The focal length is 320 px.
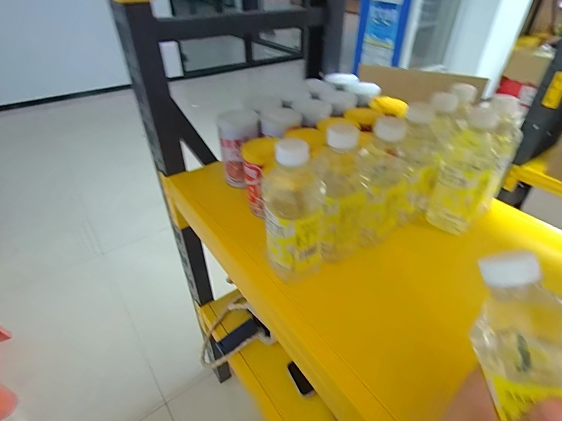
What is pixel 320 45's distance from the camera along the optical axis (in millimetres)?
637

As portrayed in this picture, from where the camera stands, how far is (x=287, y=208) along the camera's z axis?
34.8cm

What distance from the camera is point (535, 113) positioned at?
1.15 meters

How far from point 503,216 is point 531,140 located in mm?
993

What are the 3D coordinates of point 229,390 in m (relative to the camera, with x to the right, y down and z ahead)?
(-0.161, 0.573, 1.038)

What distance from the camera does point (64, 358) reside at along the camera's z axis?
3.504ft

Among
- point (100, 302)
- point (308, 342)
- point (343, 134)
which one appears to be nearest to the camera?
point (343, 134)

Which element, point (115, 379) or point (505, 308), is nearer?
point (505, 308)

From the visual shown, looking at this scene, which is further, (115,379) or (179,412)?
(115,379)

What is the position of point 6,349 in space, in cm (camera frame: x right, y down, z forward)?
(-84.7, 43.1, 103.9)

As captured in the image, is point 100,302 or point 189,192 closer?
point 189,192

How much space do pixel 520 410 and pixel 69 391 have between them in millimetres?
1276

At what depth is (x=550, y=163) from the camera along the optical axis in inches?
45.56

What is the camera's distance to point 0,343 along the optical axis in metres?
1.06

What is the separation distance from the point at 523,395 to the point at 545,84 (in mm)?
1323

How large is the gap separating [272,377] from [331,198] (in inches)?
18.47

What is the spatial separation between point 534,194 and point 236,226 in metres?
1.62

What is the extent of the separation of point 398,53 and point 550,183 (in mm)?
1516

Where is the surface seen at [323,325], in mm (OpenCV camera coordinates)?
(54, 145, 405)

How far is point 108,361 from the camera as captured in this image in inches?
44.30

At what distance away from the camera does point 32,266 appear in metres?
1.40

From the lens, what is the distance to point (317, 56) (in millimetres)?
654

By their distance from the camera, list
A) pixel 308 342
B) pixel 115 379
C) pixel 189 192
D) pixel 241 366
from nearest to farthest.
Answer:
1. pixel 308 342
2. pixel 189 192
3. pixel 241 366
4. pixel 115 379
